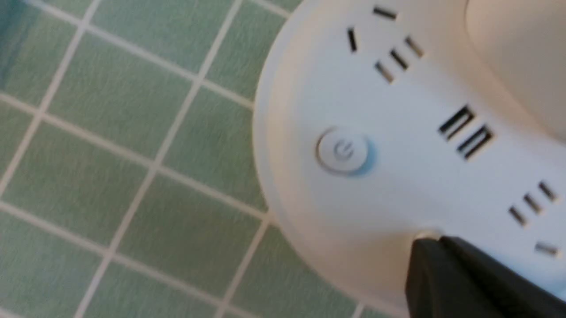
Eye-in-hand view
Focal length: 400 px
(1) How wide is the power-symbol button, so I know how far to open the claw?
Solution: Looks like 0.6 inches.
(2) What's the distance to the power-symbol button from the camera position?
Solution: About 4.9 inches from the camera.
